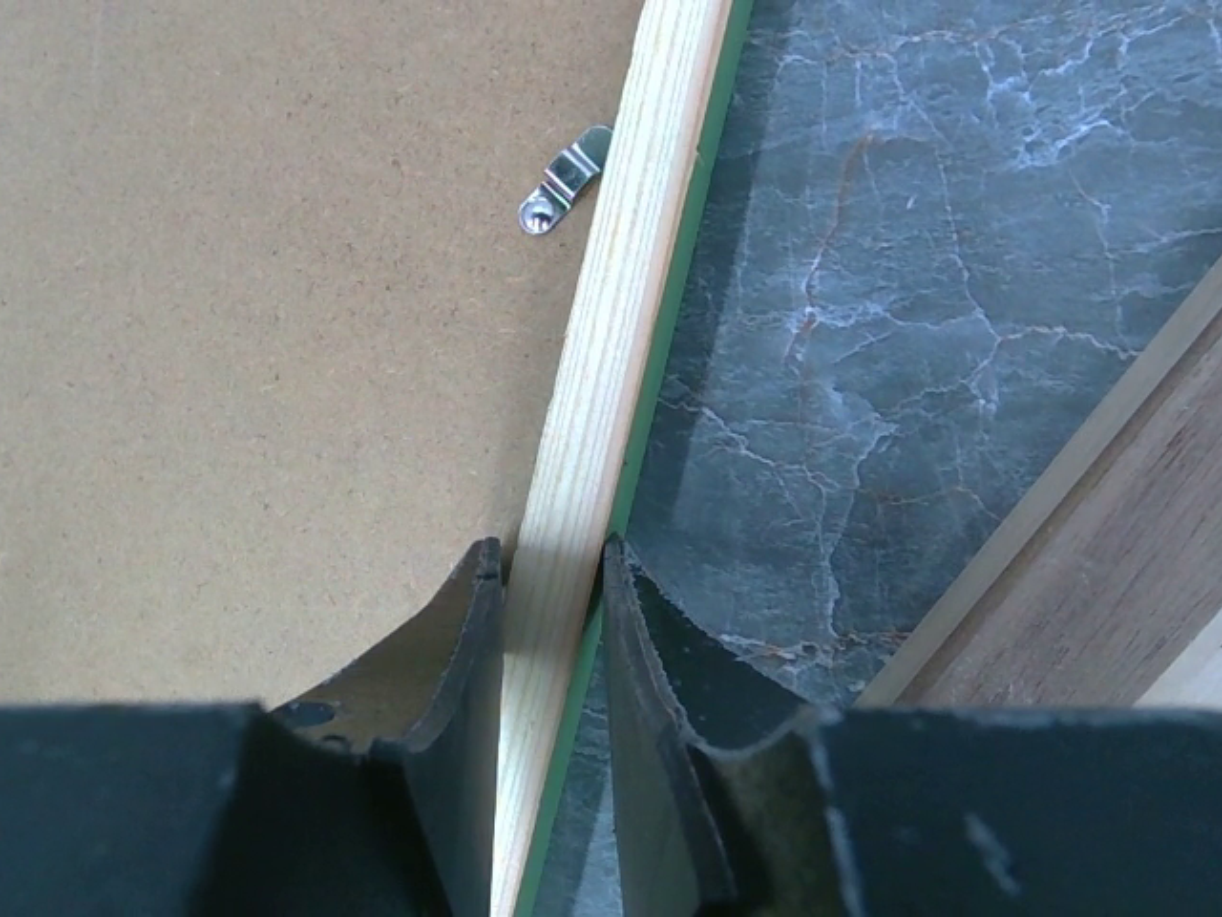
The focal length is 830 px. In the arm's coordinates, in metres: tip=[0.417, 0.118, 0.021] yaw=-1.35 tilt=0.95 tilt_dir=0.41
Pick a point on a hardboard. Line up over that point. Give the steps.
Hardboard: pixel (165, 300)
Going straight down, the gripper lands at: (556, 556)
Offset right in the picture ≈ -0.089 m
Offset up in the picture ≈ 0.054 m
Picture right, in the arm's axes = (cos(yaw), sin(yaw)) = (cos(-1.35), sin(-1.35)) = (0.219, -0.976)
Picture up, in the arm's axes = (-sin(yaw), cos(yaw)) = (0.976, 0.219)
Move = offset right × picture right + offset up × picture up = -0.089 × (0.219, -0.976) + 0.054 × (0.976, 0.219) = (0.033, 0.099) m
Goal = tip + move = (0.417, 0.118) + (0.033, 0.099) = (0.450, 0.217) m
Length of the move = √(0.033² + 0.099²) = 0.104 m
Lined up already (within 0.02 m)? 0.104 ≥ 0.02, so no
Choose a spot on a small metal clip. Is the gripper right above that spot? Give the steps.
Small metal clip: pixel (581, 161)
Going straight down, the gripper lands at: (556, 556)
Offset right in the picture ≈ 0.005 m
Offset up in the picture ≈ 0.073 m
Picture right, in the arm's axes = (cos(yaw), sin(yaw)) = (cos(-1.35), sin(-1.35)) = (0.219, -0.976)
Picture up, in the arm's axes = (-sin(yaw), cos(yaw)) = (0.976, 0.219)
Move = offset right × picture right + offset up × picture up = 0.005 × (0.219, -0.976) + 0.073 × (0.976, 0.219) = (0.072, 0.011) m
Goal = tip + move = (0.417, 0.118) + (0.072, 0.011) = (0.489, 0.129) m
Length of the move = √(0.072² + 0.011²) = 0.073 m
Lined up (within 0.02 m)? 0.073 ≥ 0.02, so no
